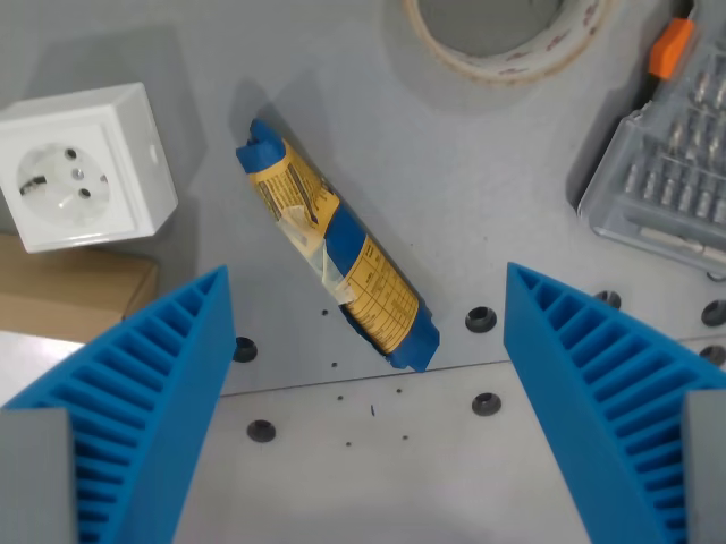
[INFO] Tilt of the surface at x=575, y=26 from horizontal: 89 deg
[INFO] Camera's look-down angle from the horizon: 64 deg
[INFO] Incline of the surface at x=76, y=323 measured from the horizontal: 15 deg
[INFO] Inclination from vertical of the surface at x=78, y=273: 1 deg
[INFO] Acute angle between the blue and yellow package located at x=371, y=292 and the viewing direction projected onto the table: 34 deg
